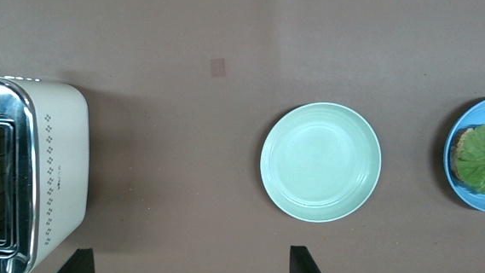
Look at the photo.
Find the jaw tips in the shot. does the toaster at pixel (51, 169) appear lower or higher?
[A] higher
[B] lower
A
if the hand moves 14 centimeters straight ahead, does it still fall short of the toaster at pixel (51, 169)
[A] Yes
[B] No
A
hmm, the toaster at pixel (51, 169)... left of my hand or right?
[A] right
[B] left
B
